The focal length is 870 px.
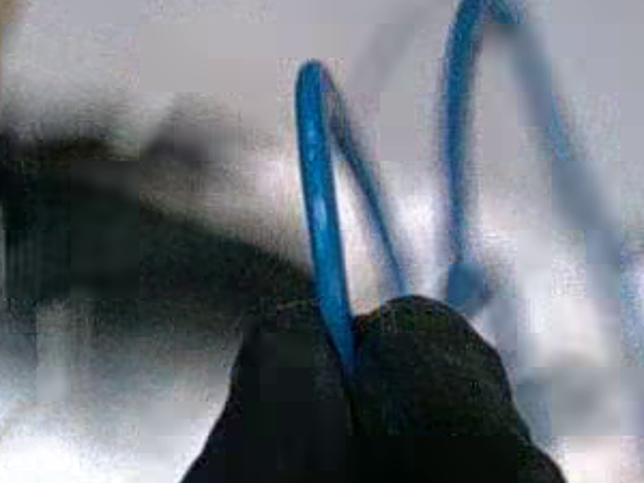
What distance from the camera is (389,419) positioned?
74 mm

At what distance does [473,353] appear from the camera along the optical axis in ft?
0.27

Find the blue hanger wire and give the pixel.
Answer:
(320,211)

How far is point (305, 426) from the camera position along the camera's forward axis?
0.230ft

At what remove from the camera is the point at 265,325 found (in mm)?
85

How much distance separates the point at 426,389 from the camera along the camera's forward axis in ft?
0.24

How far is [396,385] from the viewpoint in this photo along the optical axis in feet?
0.25
